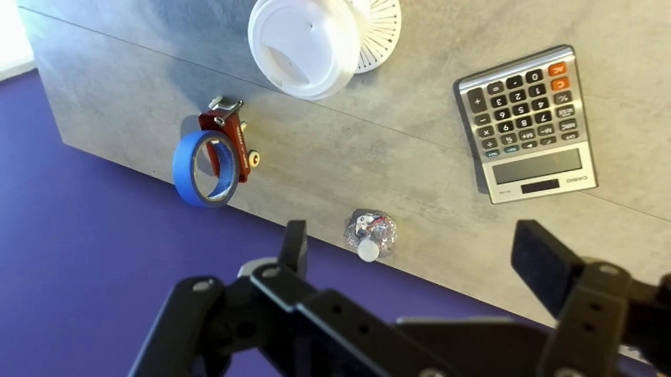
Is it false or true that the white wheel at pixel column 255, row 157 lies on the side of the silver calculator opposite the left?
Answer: False
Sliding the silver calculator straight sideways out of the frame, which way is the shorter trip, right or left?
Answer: Right
